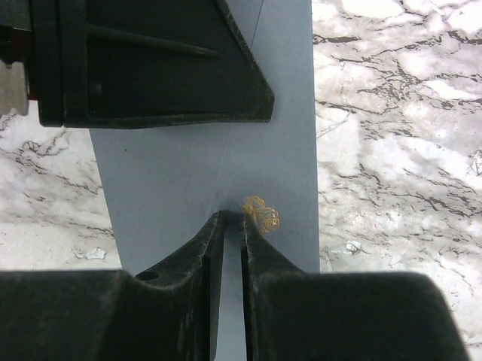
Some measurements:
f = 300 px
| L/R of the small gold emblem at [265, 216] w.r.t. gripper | right |
